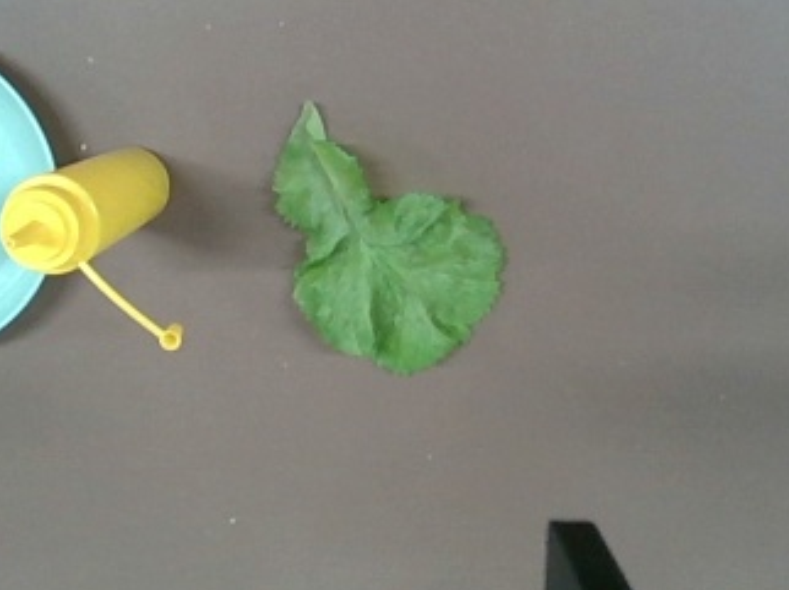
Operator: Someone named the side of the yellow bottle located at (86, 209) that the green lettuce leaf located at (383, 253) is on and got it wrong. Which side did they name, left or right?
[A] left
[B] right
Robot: A
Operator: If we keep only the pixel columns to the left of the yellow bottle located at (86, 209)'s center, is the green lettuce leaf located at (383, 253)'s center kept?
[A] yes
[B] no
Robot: B
